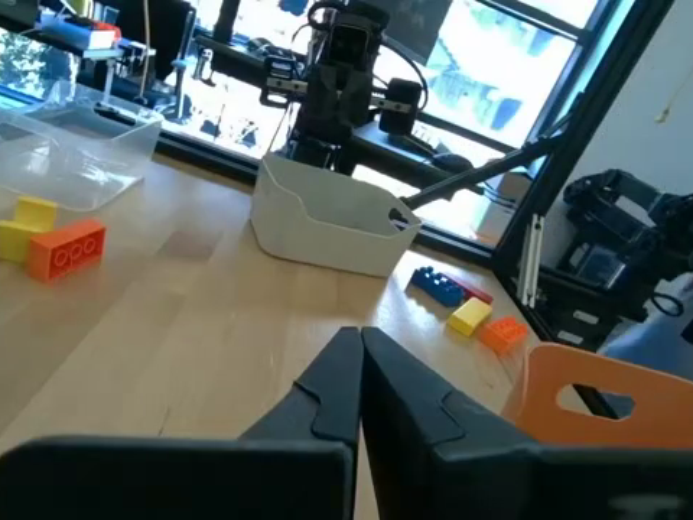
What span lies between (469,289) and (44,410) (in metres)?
0.531

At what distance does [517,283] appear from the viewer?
2.583 feet

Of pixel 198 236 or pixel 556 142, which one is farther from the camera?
pixel 556 142

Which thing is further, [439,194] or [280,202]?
[439,194]

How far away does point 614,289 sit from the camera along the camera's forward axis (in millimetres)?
864

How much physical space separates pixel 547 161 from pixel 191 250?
1.884 ft

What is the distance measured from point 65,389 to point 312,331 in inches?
8.66

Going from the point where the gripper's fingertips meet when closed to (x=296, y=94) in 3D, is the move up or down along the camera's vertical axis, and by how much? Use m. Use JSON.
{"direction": "up", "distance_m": 0.227}

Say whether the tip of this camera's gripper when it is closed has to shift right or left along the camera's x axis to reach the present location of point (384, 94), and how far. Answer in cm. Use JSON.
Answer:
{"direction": "right", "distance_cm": 4.5}

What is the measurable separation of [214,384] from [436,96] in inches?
141.75

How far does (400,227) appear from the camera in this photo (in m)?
0.662

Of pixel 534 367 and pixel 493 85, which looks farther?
pixel 493 85

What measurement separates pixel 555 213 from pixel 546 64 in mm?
3139

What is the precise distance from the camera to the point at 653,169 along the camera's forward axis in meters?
3.426

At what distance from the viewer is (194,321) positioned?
0.382m

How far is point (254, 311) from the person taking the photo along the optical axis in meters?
0.434

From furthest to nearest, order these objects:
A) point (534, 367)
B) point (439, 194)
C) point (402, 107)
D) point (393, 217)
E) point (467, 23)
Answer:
point (467, 23) → point (439, 194) → point (393, 217) → point (402, 107) → point (534, 367)

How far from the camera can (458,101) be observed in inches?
141.97

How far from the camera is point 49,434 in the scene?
241 mm

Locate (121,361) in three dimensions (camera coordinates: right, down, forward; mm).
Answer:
(-156, 70, 310)

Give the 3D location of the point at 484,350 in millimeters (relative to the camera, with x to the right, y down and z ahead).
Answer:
(155, 103, 542)

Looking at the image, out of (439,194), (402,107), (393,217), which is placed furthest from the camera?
(439,194)

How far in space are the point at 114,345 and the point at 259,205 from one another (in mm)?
284

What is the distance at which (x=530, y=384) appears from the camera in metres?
0.322

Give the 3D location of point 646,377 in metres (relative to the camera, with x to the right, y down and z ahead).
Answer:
(0.205, 0.081, 0.334)

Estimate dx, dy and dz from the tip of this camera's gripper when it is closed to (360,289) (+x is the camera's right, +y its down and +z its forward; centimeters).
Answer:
(1.3, 1.5, 45.0)

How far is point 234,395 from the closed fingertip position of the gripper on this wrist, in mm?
242
